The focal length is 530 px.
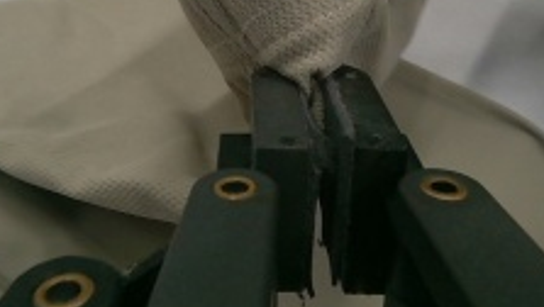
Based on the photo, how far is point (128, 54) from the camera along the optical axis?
8.45 inches

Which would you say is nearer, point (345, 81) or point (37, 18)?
point (345, 81)

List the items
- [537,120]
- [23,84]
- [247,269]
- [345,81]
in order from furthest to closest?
[537,120], [23,84], [345,81], [247,269]

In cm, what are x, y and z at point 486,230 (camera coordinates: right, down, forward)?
(2.6, 0.9, 6.7)

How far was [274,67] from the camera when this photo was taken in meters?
0.107

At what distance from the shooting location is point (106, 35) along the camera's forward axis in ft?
0.724

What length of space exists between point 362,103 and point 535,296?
0.045 metres

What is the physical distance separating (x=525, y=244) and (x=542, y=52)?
0.795ft

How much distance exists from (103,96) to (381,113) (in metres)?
0.136

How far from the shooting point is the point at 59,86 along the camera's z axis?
7.75 inches

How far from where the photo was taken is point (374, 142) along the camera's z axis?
0.081 metres

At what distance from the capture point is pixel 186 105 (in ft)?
0.664

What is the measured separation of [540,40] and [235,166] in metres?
0.246

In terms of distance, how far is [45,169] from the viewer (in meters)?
0.164

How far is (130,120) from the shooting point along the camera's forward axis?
0.193m

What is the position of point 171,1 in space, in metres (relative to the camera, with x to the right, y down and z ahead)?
(-0.047, -0.072, 0.243)

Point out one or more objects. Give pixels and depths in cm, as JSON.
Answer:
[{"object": "garment", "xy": [52, 101], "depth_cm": 19.2}]

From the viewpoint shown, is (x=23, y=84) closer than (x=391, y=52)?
No
